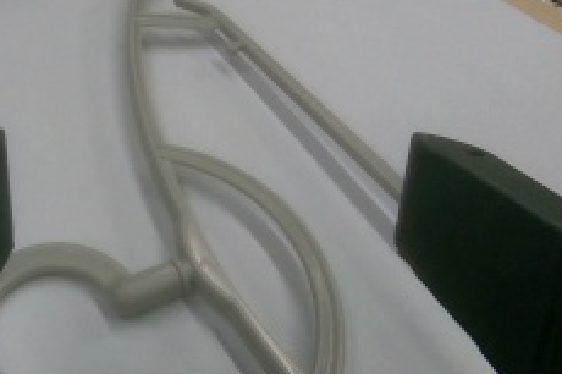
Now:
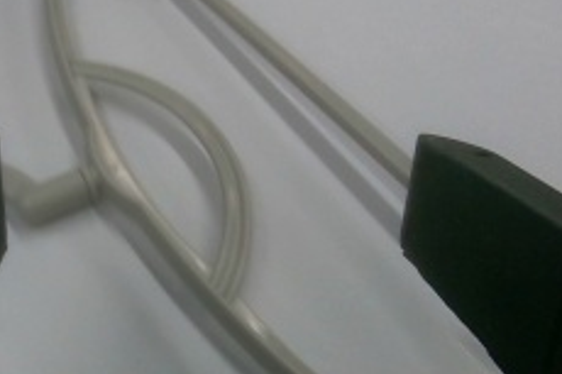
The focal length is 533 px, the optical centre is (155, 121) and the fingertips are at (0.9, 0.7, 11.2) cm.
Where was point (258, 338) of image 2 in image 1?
out of view
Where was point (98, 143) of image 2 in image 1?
[185, 230]
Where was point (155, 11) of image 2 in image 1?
[230, 91]
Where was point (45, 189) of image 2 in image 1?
[138, 280]
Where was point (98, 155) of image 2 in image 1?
[187, 244]
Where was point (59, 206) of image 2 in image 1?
[153, 299]
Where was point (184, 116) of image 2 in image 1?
[269, 207]
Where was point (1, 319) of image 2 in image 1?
out of view
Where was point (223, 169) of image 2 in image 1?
[311, 269]
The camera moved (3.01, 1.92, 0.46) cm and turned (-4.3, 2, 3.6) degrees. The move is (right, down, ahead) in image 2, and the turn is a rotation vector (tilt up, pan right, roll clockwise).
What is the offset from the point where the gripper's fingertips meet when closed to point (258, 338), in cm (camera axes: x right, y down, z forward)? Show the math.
In image 1: out of view, so can't triangulate
Estimated depth ≈ 16.4 cm
Right of the camera = (x - centre x) * depth / focal length = (258 - 155) * 16.4 / 533 = 3.2 cm
Down from the camera = (y - centre y) * depth / focal length = (338 - 121) * 16.4 / 533 = 6.7 cm
Offset = (right, down, depth) - fingertips = (3.2, 6.7, 16.4) - (0.9, 0.7, 11.2) = (2.3, 6.0, 5.2) cm
Would closing now pinch that exact spot? no
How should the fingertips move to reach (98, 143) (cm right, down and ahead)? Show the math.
In image 1: (185, 230)
Lens distortion: small
Without the rotation = (185, 230) rotated by (4.3, -2, -3.6) degrees = (172, 187)
Parallax in x = 172 - 98 = 74 px
Pixels from centre = 172 - 155 = 17 px
Depth = (focal length * move right - pixels from centre * move ahead) / parallax = (533 * 3.01 - 17 * 0.46) / 74 = (1604.33 - 7.82) / 74 = 1596.51 / 74 = 21.6 cm
Right of the camera = (x - centre x) * depth / focal length = (98 - 155) * 21.6 / 533 = -2.3 cm
Down from the camera = (y - centre y) * depth / focal length = (143 - 121) * 21.6 / 533 = 0.9 cm
Offset = (right, down, depth) - fingertips = (-2.3, 0.9, 21.6) - (0.9, 0.7, 11.2) = (-3.2, 0.2, 10.4) cm
Would closing now pinch that exact spot? no
